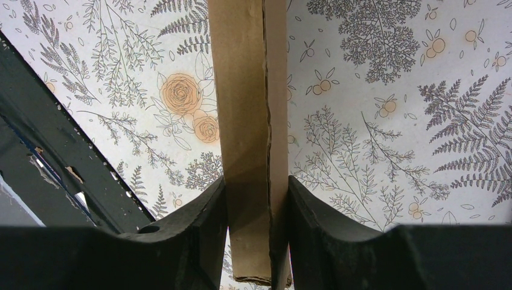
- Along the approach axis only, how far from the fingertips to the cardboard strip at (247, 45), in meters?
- 0.016 meters
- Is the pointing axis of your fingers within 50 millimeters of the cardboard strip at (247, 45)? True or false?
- False
